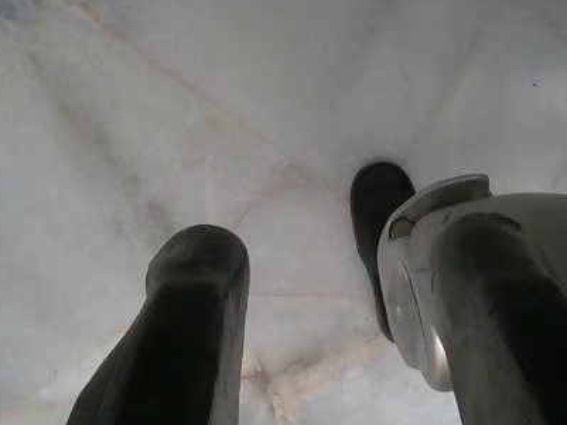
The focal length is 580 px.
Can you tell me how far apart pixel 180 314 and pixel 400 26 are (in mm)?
519

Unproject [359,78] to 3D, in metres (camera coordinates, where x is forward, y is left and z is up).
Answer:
(0.551, -0.073, 0.128)

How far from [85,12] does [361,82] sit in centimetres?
27.3

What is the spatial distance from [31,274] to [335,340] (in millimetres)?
324

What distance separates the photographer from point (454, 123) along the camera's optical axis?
0.553 m

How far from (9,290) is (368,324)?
0.378 meters

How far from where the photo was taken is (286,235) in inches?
22.80

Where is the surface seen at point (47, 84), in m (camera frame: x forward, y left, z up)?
(0.576, 0.232, 0.127)

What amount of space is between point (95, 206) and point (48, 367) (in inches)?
7.29

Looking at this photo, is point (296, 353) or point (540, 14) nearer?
point (540, 14)

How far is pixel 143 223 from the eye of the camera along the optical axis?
0.590m

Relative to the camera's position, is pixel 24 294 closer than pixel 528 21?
No

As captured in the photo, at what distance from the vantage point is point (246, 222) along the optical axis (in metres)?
0.580

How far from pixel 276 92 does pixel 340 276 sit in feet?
0.632

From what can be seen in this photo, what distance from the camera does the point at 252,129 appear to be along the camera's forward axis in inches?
22.28

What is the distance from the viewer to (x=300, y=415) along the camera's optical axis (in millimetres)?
605

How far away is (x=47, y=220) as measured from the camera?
59.8 centimetres

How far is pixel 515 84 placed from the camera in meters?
0.543

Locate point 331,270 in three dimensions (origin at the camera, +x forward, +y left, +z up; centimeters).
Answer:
(58.2, -4.9, -5.9)

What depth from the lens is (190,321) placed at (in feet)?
0.233
